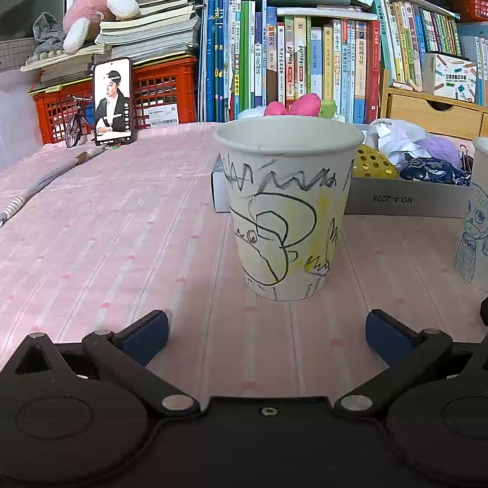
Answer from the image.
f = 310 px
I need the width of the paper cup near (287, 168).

My estimate is 5.7 centimetres.

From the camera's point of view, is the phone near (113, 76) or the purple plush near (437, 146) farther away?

the phone

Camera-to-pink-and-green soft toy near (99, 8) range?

39.1 centimetres or so.

